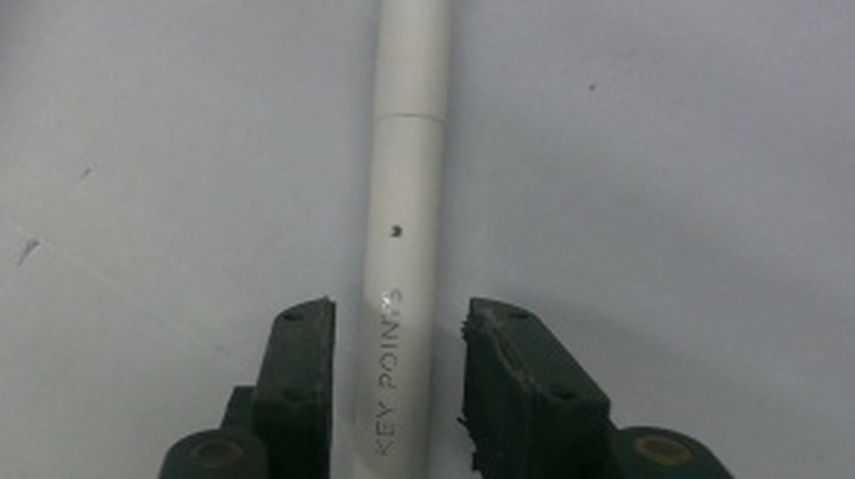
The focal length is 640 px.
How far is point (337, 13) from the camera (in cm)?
11.9
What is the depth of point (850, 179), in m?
0.115
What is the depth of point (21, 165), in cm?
12.2
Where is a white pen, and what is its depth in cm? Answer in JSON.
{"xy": [407, 153], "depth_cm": 11.2}
